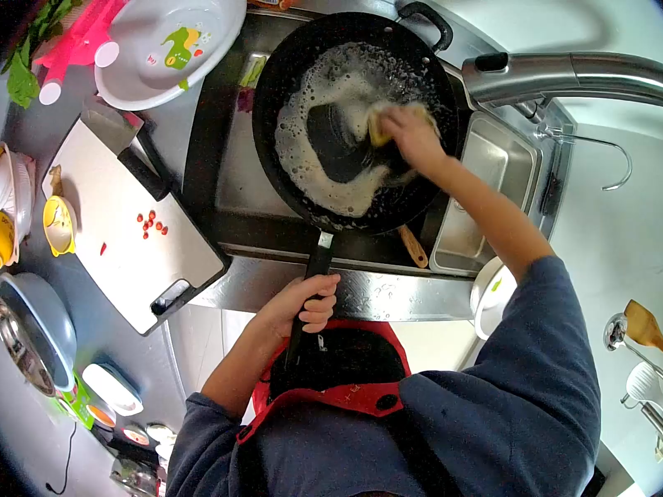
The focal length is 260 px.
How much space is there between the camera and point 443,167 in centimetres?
35.6

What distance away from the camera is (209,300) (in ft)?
1.59

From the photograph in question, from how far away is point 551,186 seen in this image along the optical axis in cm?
46.2

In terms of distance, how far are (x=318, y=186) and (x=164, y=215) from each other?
25.1cm

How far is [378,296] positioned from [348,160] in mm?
260

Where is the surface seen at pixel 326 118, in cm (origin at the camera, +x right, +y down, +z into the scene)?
(-1.1, -21.8, 39.1)

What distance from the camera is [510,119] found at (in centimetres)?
41.6

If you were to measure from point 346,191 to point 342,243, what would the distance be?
10.3 centimetres

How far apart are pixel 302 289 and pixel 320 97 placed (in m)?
0.30

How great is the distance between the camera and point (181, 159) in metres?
0.32

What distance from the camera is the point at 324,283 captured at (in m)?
0.33

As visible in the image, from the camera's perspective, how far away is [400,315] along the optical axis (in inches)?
19.86

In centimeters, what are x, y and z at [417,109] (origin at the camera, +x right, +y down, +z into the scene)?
(15.7, -26.1, 40.5)

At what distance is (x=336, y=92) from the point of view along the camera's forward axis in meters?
0.38

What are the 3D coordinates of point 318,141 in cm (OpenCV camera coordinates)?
(-2.4, -17.9, 40.0)

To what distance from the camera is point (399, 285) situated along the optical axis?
48.2 cm
